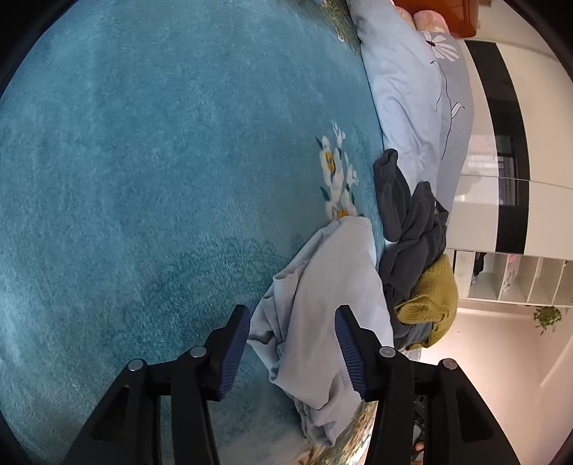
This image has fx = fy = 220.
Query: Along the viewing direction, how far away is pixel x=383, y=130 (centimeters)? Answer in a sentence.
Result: Its depth is about 35.4 centimetres.
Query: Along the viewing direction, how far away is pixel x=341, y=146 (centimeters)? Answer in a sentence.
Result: Its depth is about 24.2 centimetres.
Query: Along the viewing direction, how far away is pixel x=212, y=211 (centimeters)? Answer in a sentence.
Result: Its depth is about 12.1 centimetres.
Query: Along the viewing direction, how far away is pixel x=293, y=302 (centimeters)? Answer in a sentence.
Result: Its depth is about 15.1 centimetres.
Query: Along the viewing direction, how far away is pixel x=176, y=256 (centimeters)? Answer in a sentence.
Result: Its depth is about 10.4 centimetres.
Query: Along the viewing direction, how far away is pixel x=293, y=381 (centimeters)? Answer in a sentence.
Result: Its depth is about 13.6 centimetres.
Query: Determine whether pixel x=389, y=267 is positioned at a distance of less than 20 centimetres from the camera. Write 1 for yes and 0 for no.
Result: 0
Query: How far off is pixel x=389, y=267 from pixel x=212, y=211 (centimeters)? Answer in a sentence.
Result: It's about 30.0 centimetres.
